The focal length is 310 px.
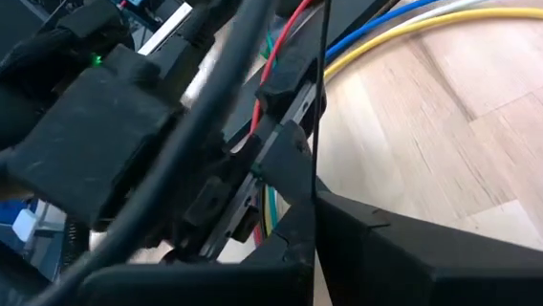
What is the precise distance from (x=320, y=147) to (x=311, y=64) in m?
0.076

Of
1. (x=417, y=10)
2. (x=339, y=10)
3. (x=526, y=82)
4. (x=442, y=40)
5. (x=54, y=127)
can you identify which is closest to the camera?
(x=54, y=127)

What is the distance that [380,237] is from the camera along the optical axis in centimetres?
6.1

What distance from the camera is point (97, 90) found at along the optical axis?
0.105 metres

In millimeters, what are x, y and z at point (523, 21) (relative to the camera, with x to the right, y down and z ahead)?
(138, -72, 163)

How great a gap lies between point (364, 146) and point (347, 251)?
0.133 metres

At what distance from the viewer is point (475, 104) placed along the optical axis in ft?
0.534

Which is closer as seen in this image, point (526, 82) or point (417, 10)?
point (526, 82)

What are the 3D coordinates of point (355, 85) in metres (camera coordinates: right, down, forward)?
(0.061, -0.049, 0.224)

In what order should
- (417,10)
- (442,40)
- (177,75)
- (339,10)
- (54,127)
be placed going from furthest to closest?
(339,10) > (417,10) > (442,40) > (177,75) > (54,127)

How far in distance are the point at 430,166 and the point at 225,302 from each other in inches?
6.20

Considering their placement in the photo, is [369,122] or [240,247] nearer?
[369,122]

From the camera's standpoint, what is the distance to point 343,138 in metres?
0.213

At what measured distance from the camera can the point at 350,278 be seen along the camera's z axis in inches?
2.96

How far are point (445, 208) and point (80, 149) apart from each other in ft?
0.527

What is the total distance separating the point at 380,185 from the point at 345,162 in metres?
0.031

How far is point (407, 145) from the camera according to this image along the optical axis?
0.180 m

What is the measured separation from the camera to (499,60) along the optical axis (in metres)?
0.163

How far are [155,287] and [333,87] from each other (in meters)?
0.220

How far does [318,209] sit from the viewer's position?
0.098m

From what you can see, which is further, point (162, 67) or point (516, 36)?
point (516, 36)

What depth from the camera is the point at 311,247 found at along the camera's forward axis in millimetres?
66

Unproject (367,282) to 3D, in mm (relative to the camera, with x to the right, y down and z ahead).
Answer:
(21, 28, 66)
